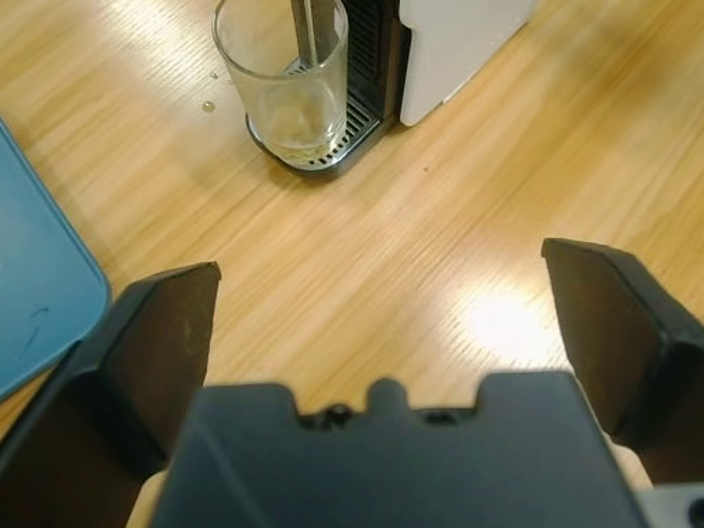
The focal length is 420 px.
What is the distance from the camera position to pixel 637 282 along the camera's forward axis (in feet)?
0.266

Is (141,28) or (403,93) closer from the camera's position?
(403,93)

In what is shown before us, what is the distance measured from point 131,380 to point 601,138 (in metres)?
0.387

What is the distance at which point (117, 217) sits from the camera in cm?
31.9

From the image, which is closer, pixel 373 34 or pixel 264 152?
pixel 373 34

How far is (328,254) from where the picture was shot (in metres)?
0.311

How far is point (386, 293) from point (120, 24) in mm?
320

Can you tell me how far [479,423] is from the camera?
50 millimetres

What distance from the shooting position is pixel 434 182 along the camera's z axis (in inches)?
13.04

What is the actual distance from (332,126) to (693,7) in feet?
1.278

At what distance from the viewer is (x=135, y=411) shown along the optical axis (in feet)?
0.261

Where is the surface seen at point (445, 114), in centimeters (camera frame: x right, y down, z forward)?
(7.8, -12.3, 35.2)

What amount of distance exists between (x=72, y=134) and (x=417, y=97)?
265 mm

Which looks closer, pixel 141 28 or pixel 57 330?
pixel 57 330

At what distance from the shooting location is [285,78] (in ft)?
0.774

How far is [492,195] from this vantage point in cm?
32.8

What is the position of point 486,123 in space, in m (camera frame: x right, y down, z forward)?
(0.112, -0.116, 0.349)

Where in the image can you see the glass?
(285, 64)
